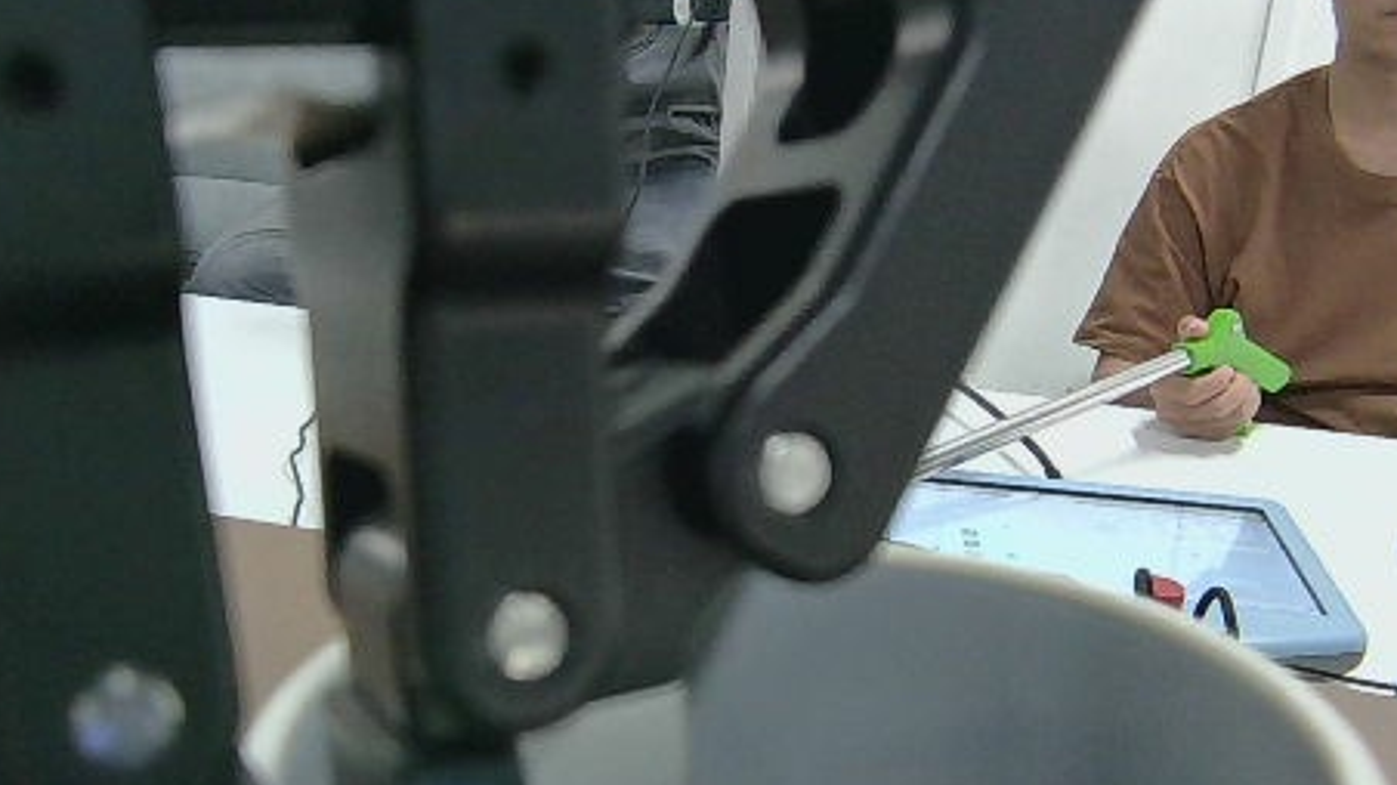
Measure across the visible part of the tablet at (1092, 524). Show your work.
True span ≈ 27.5 cm
Edge pixels: (947, 479), (1351, 605)
Span in the image = √((1351 - 947)² + (605 - 479)²) = 423 px
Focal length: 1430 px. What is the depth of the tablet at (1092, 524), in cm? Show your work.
Distance = focal length · true span / span in the image = 1430 · 27.5 / 423 = 93.0 cm
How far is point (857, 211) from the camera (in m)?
0.10
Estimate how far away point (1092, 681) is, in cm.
14.2
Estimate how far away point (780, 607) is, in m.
0.15
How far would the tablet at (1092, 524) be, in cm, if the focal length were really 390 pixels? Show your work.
Distance = focal length · true span / span in the image = 390 · 27.5 / 423 = 25.4 cm
